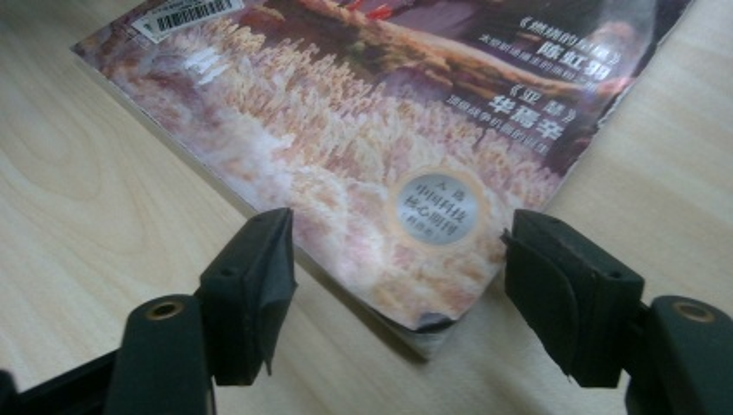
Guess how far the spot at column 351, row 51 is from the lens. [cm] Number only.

14.3

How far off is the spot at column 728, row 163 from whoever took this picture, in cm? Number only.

12.3

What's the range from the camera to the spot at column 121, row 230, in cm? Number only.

12.4

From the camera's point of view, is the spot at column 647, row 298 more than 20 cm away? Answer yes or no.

no

